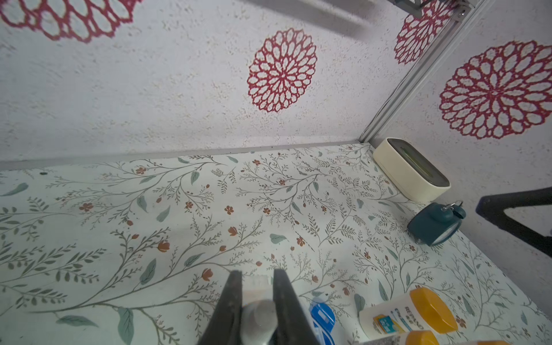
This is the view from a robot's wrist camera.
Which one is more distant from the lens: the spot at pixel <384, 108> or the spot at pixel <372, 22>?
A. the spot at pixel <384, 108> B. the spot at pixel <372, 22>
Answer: A
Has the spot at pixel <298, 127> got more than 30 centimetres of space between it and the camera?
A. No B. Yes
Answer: B
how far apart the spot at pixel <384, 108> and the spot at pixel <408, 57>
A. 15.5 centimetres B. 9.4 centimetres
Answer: A
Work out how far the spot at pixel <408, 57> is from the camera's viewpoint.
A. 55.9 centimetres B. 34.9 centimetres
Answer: A
